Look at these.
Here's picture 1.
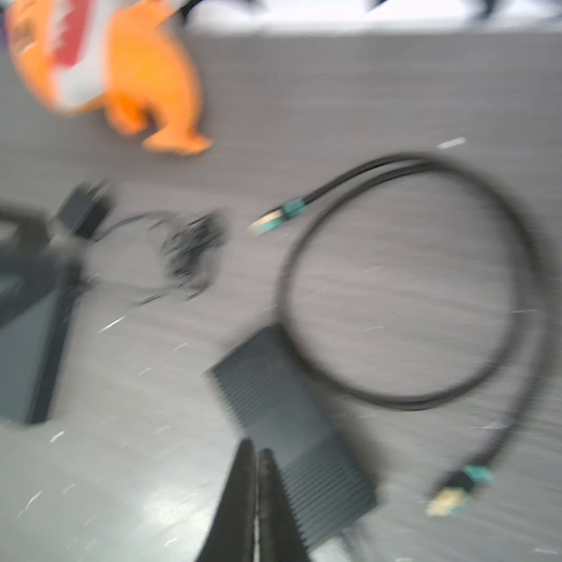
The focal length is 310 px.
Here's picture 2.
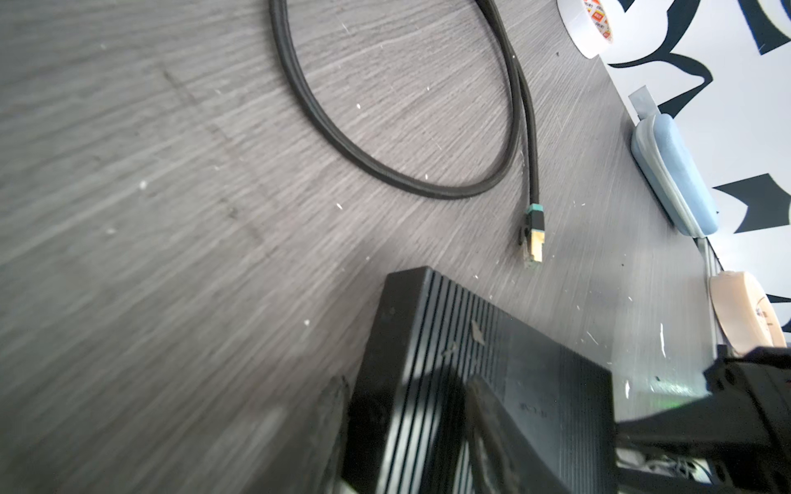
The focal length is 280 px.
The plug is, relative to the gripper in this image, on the right.
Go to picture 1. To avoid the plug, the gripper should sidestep right.
